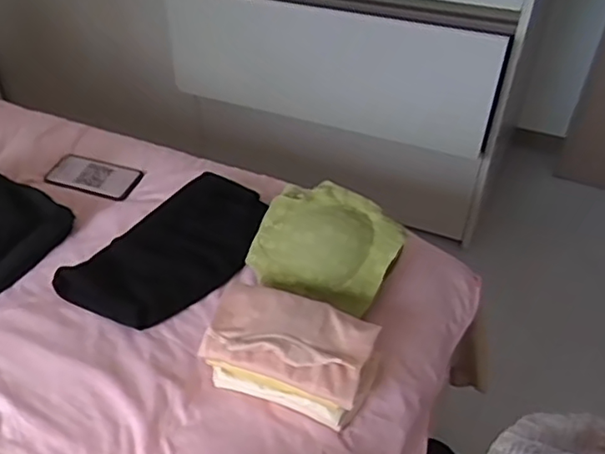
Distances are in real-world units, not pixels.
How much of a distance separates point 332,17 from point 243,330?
0.875 m

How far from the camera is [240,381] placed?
2.291ft

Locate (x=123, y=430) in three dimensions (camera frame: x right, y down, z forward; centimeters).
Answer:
(-20.2, 22.9, 65.4)

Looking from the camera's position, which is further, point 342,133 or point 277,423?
point 342,133

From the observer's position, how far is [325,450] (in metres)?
0.641

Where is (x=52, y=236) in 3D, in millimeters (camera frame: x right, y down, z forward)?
(-365, 14, 855)

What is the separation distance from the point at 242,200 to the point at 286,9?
27.23 inches

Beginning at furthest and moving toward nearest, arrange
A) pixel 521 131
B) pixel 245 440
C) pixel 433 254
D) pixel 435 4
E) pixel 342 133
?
pixel 521 131, pixel 342 133, pixel 435 4, pixel 433 254, pixel 245 440

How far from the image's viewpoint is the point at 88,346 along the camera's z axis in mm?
730

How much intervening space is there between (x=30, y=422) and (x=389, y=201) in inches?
43.05

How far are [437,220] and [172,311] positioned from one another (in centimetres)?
94.4

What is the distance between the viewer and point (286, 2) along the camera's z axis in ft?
4.676

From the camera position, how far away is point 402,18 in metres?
1.333

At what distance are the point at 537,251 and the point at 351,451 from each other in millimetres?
1143

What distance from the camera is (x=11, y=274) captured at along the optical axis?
819mm

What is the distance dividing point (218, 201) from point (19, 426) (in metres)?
0.404

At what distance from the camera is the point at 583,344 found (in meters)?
1.665

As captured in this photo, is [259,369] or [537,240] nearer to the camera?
[259,369]

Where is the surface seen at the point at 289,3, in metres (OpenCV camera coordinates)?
(-0.034, -0.507, 1.424)

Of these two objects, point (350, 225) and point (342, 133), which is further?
point (342, 133)

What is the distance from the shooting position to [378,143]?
4.804 ft

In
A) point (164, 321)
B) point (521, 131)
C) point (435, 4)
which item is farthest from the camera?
point (521, 131)

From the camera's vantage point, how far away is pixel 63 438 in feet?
2.111
